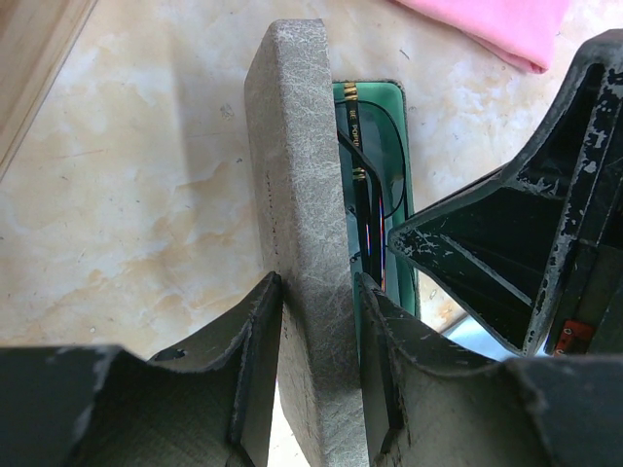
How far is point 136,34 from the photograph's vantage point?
7.04 inches

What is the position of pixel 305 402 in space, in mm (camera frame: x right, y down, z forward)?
(-4, 59, 133)

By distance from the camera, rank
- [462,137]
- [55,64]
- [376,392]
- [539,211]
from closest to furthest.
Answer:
[376,392] < [539,211] < [55,64] < [462,137]

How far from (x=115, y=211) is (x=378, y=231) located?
125 millimetres

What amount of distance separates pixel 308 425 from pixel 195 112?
150mm

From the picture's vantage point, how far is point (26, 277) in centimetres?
17.3

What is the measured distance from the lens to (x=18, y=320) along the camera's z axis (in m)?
0.173

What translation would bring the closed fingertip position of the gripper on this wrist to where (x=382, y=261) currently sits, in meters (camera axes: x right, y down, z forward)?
(0.030, -0.006, 0.032)

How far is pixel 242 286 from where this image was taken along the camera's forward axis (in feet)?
0.649

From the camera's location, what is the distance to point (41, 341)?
0.576 feet

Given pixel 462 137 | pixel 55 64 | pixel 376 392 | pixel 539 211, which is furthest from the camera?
pixel 462 137

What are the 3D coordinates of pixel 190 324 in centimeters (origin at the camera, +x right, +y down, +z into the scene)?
(-6.4, 4.6, 19.2)

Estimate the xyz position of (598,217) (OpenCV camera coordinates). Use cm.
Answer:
(7.0, -0.4, 9.3)

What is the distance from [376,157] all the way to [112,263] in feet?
0.450

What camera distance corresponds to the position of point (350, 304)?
0.402ft

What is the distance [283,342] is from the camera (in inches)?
6.09

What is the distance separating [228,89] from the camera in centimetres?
19.1

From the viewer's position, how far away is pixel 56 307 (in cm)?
17.6

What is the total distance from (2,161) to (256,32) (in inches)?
5.19

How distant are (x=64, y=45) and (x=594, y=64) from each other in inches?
7.94

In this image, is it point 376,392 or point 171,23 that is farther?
point 171,23

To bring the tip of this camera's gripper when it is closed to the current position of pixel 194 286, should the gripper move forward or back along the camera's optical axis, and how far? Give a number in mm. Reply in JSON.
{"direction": "forward", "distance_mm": 42}

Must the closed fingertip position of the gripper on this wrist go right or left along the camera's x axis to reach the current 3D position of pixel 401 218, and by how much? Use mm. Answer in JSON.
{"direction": "right", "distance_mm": 43}

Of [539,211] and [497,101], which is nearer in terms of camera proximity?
[539,211]

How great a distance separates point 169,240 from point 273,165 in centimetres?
8.2

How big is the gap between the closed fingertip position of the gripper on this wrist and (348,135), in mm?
72
